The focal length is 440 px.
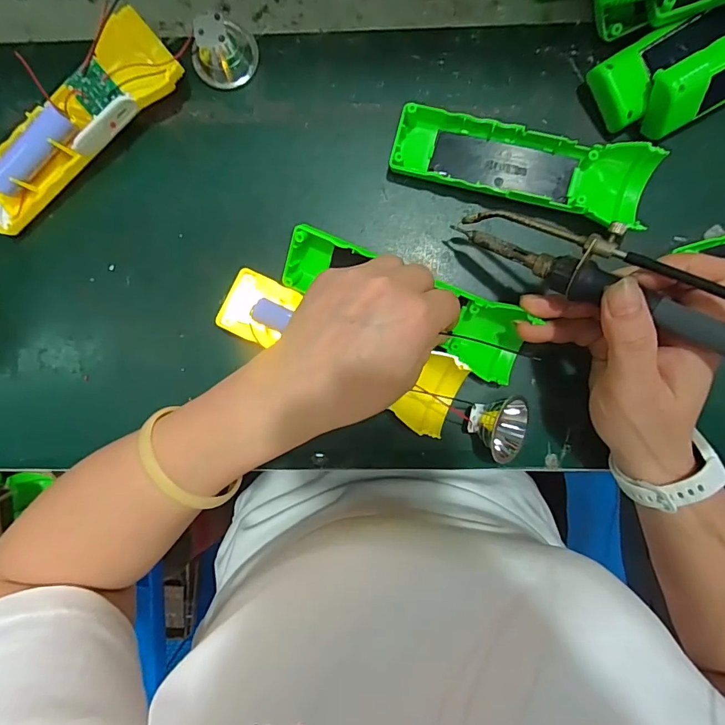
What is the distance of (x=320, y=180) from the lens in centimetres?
30.3

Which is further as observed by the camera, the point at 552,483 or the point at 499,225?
the point at 552,483

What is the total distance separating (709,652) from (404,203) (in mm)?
348

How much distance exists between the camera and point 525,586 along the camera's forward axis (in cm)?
20.1

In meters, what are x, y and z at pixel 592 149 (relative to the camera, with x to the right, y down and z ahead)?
(0.144, -0.133, 0.274)

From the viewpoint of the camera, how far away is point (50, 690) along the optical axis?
18.2 centimetres

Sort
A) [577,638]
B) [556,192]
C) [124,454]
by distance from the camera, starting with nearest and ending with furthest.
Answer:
1. [577,638]
2. [124,454]
3. [556,192]

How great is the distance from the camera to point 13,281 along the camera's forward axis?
12.26 inches

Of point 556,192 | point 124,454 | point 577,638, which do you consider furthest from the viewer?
point 556,192

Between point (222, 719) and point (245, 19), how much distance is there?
388mm

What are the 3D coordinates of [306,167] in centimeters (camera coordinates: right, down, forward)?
(-3.9, -13.5, 30.3)

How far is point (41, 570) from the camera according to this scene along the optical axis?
0.743ft

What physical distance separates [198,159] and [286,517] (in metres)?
0.268

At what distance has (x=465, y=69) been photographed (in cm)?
29.5

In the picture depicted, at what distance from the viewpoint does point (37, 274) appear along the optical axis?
0.309 metres

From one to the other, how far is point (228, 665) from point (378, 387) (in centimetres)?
12.8

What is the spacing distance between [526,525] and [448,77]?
1.070 ft

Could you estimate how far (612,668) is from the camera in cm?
18.5

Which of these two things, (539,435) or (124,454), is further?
(539,435)

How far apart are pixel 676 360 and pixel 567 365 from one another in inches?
3.36

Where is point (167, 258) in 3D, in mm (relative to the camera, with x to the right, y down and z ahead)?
(-137, -73, 307)

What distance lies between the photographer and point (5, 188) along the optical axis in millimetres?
284
